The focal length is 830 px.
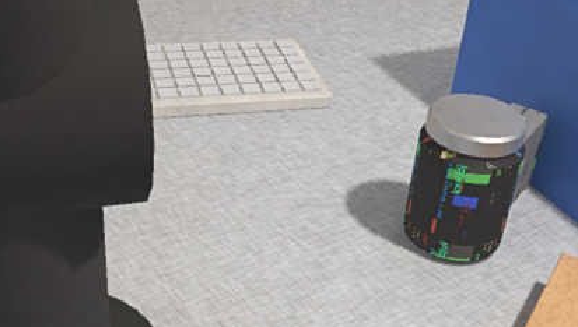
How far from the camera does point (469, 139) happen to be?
53.4 centimetres

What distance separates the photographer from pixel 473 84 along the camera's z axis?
0.73 meters

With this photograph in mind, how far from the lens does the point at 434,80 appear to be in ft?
2.77

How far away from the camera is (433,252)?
0.58 metres

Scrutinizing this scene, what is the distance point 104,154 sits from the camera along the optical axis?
32.0 centimetres

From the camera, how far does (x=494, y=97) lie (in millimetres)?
710

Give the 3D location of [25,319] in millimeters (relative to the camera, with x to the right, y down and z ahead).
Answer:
(-115, 69, 364)

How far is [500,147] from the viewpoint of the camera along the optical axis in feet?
1.76

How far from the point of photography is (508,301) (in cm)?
55.5

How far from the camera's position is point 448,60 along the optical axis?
88.9 cm
